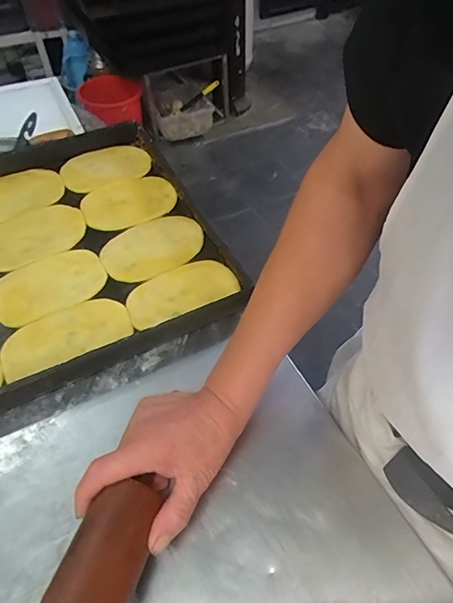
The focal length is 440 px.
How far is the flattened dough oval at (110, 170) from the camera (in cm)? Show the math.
Opposite edges: (62, 180), (149, 154)
Real span ≈ 14.8 cm
Span in pixels = √((149 - 62)² + (180 - 154)²) = 91 px
Distance from the camera = focal length · real span / span in pixels = 440 · 14.8 / 91 = 71.6 cm
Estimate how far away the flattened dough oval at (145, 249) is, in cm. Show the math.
Opposite edges: (105, 269), (201, 226)
Real span ≈ 14.8 cm
Span in pixels = √((201 - 105)² + (269 - 226)²) = 105 px
Distance from the camera = focal length · real span / span in pixels = 440 · 14.8 / 105 = 62.0 cm
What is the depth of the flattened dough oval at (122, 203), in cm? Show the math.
Opposite edges: (84, 218), (173, 187)
Real span ≈ 14.4 cm
Span in pixels = √((173 - 84)² + (218 - 187)²) = 94 px
Distance from the camera = focal length · real span / span in pixels = 440 · 14.4 / 94 = 67.4 cm
